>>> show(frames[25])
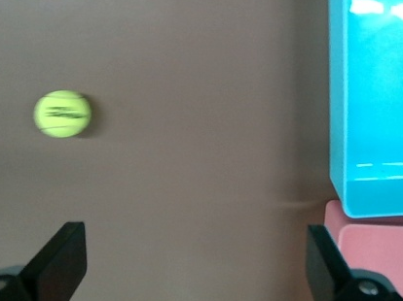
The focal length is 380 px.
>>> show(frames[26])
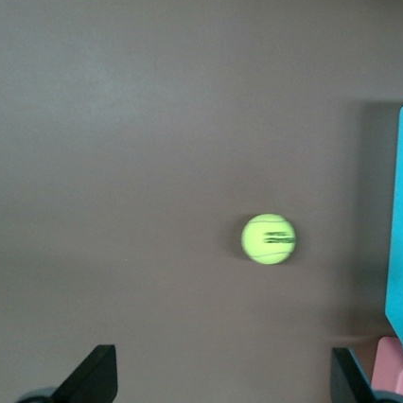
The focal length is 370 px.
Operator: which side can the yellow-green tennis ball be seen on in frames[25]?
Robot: left
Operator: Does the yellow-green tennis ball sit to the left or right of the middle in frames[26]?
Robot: right
